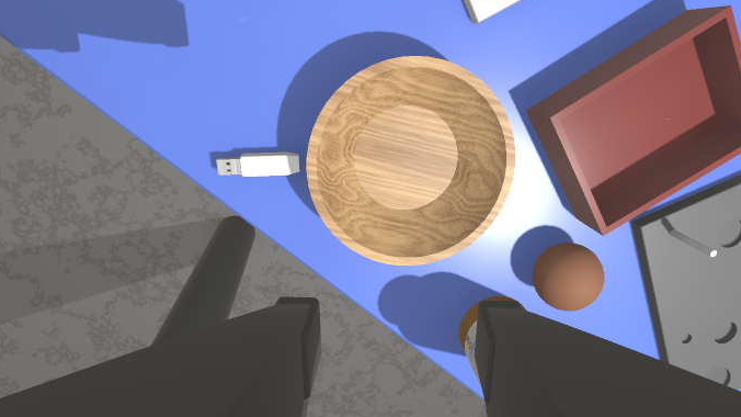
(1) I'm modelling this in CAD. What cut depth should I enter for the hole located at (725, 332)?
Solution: 0.5 centimeters
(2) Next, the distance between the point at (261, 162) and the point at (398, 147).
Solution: 7.2 centimeters
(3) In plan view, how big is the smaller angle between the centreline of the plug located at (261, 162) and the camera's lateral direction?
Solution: 1°
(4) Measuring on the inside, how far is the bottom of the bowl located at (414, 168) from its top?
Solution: 2.3 centimeters
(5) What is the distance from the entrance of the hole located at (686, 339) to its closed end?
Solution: 0.3 centimeters
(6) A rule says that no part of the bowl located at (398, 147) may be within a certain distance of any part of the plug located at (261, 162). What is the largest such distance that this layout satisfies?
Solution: 1.6 centimeters
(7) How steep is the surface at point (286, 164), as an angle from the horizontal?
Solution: 5°
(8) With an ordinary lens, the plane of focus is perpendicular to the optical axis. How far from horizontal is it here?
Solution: 18°
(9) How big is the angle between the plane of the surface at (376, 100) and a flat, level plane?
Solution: 45°
